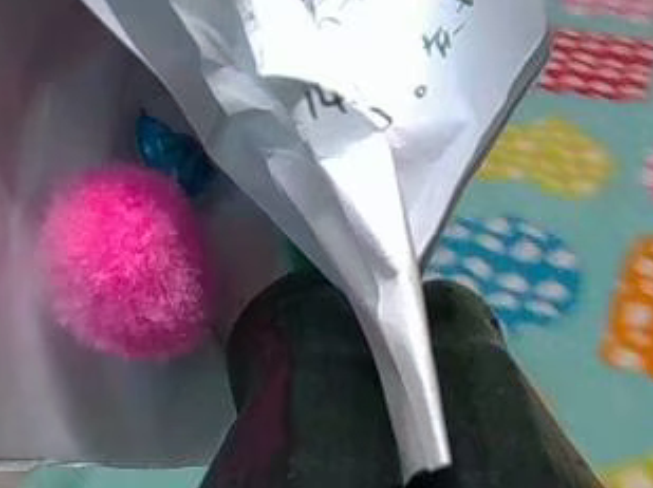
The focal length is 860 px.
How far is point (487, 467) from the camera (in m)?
0.06
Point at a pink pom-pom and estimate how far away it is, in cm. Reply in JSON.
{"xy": [125, 263], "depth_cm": 9.6}
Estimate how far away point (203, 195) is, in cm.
10.2
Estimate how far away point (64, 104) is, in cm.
10.1
